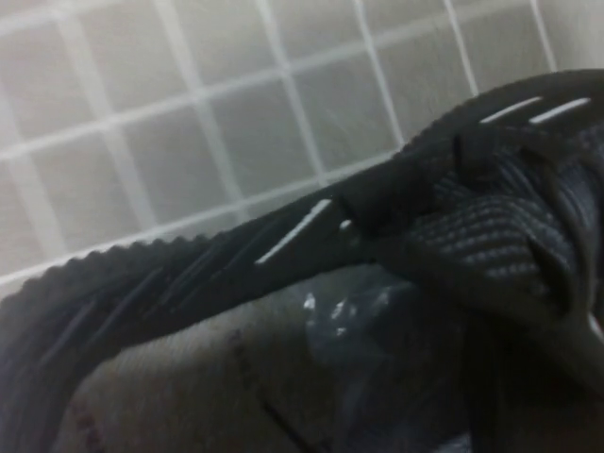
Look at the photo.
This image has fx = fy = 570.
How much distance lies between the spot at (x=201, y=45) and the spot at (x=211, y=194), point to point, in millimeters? 63 millimeters
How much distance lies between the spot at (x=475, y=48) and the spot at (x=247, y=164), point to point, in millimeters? 115 millimeters
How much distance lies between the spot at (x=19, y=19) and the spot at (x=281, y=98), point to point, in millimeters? 110 millimeters
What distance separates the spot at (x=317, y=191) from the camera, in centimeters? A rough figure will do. 25 centimeters
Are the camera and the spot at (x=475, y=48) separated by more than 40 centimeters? nope
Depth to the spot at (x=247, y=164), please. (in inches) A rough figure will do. 10 inches
